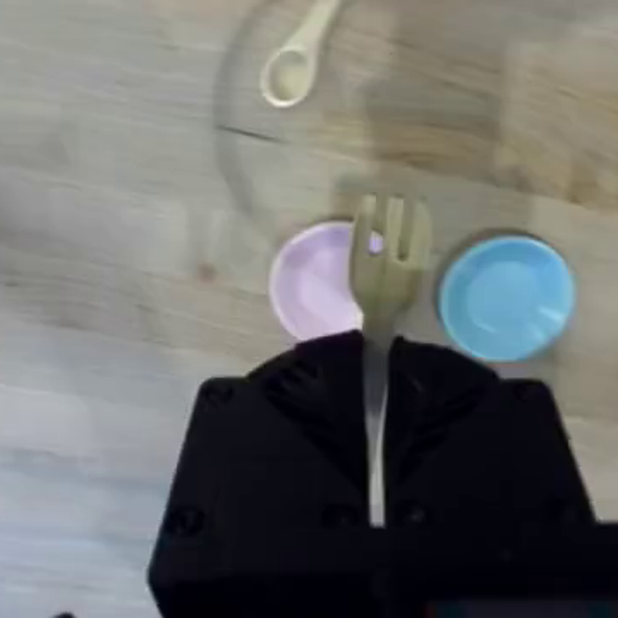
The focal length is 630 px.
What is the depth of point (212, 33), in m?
0.322
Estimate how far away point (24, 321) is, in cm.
37.7
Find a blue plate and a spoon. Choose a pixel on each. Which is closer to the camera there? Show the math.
Blue plate: at (508, 285), depth ≈ 37.2 cm
Spoon: at (287, 78), depth ≈ 32.9 cm
Depths: 32.9 < 37.2
Closer to the camera: spoon
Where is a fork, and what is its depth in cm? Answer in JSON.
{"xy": [390, 263], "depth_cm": 19.5}
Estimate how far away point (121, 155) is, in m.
0.343
